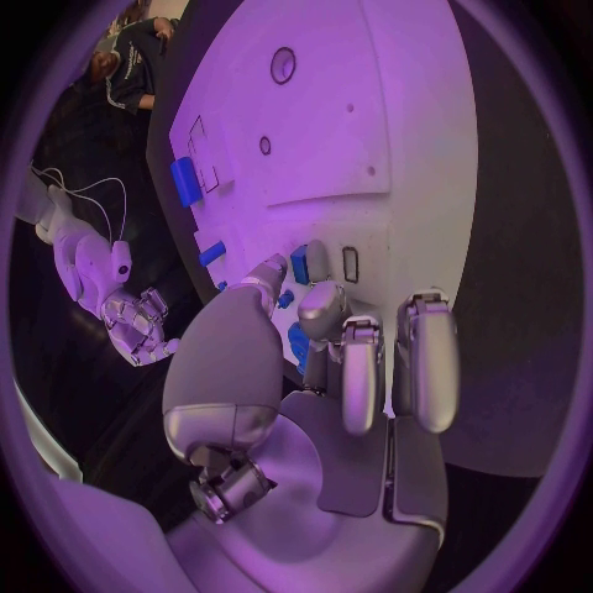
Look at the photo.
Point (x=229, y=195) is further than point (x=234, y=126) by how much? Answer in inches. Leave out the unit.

2.2

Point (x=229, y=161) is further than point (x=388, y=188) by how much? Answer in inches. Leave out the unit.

2.6

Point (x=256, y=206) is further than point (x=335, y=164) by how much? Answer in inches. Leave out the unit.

2.7

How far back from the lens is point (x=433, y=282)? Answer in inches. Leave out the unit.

3.6

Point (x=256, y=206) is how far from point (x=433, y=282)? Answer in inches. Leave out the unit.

6.4

